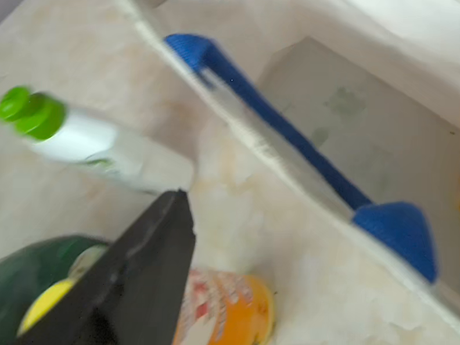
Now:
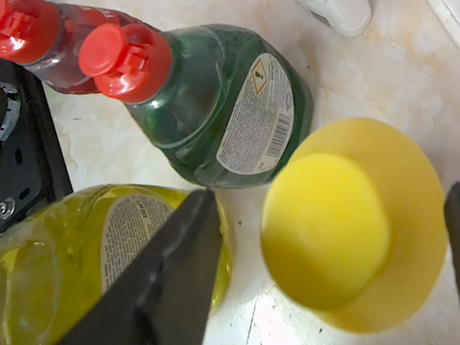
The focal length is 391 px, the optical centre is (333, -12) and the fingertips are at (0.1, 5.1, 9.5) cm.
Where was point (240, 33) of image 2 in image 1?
[55, 243]
